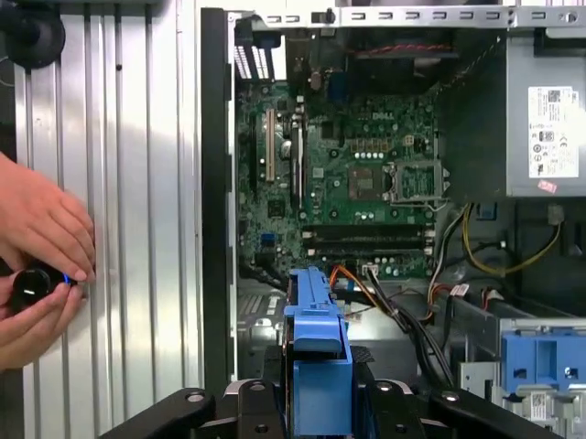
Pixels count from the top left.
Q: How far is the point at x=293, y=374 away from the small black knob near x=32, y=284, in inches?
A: ~16.6 in
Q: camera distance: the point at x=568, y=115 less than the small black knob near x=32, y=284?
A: yes
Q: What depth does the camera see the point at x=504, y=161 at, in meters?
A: Estimated at 0.312 m.
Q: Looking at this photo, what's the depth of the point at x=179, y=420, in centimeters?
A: It's roughly 9.6 cm from the lens.
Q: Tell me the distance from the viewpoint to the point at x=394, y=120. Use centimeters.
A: Looks like 44.8 cm.
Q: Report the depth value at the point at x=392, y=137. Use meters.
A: It's about 0.449 m away.
